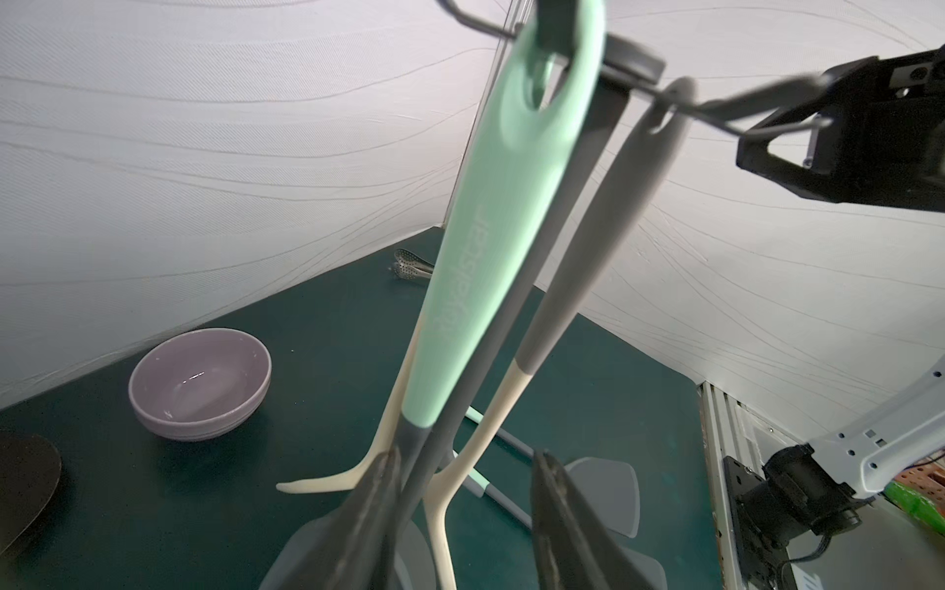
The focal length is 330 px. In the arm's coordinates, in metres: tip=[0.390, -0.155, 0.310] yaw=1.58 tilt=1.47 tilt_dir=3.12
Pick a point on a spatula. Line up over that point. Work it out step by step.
Spatula: at (490, 229)
Where the gripper would land: below the image
Offset right in the image ≈ -0.015 m
Offset up in the image ≈ 0.012 m
Image right, in the arm's axes = (cos(yaw), sin(yaw)) = (cos(1.58), sin(1.58)) = (-0.009, 1.000)
Image up, in the arm's axes = (-sin(yaw), cos(yaw)) = (-1.000, -0.009)
Move = offset right × image right + offset up × image up = -0.015 × (-0.009, 1.000) + 0.012 × (-1.000, -0.009) = (-0.012, -0.015) m
Goal = tip + move = (0.390, -0.155) + (-0.012, -0.015) = (0.378, -0.170) m
Length of the move = √((-0.012)² + (-0.015)²) = 0.019 m
Already lined up (within 0.02 m)? 0.019 < 0.02, so yes
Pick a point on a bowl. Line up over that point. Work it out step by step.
Bowl: at (205, 424)
Where the gripper would land: below the image
Offset right in the image ≈ -0.174 m
Offset up in the image ≈ 0.134 m
Image right, in the arm's axes = (cos(yaw), sin(yaw)) = (cos(1.58), sin(1.58)) = (-0.009, 1.000)
Image up, in the arm's axes = (-sin(yaw), cos(yaw)) = (-1.000, -0.009)
Move = offset right × image right + offset up × image up = -0.174 × (-0.009, 1.000) + 0.134 × (-1.000, -0.009) = (-0.132, -0.175) m
Goal = tip + move = (0.390, -0.155) + (-0.132, -0.175) = (0.258, -0.330) m
Length of the move = √((-0.132)² + (-0.175)²) = 0.219 m
Already lined up (within 0.02 m)? 0.219 ≥ 0.02, so no
